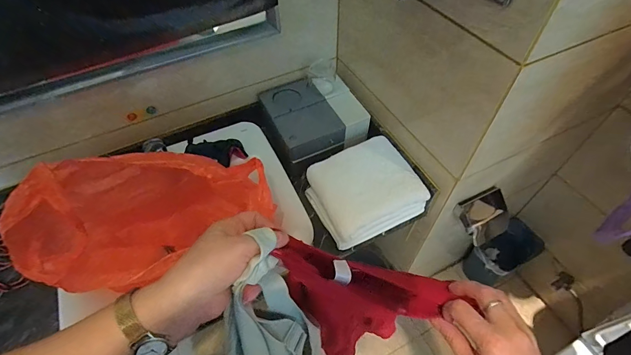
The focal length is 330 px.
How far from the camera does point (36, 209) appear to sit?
1.744ft

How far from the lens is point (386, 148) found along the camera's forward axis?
89.4 centimetres

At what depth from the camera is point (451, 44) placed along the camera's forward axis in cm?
61.8

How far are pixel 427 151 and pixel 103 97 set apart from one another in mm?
825

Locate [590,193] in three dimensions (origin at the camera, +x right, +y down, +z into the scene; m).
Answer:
(0.907, 0.052, 1.077)

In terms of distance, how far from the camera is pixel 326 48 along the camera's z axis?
3.383 ft

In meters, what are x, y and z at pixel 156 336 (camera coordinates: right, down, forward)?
(-0.129, 0.129, 0.265)

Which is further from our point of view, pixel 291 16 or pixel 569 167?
pixel 569 167

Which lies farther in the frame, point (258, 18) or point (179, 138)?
point (179, 138)

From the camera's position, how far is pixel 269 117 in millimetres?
932

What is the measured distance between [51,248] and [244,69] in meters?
0.660

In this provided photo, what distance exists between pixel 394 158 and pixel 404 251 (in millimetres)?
383

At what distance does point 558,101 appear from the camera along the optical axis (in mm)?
680

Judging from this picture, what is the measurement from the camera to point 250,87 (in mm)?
1024

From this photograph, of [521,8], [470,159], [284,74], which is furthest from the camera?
[284,74]

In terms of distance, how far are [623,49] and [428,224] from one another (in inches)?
21.80

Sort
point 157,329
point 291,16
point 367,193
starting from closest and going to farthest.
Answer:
point 157,329 → point 367,193 → point 291,16

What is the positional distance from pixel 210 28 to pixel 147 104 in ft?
0.903

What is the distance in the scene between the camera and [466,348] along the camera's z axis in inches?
13.10

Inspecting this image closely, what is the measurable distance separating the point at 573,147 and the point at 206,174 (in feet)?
3.598

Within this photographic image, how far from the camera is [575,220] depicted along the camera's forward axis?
1143mm

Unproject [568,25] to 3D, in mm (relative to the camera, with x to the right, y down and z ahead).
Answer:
(376, -226, 486)

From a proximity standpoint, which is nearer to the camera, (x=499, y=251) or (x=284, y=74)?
(x=284, y=74)
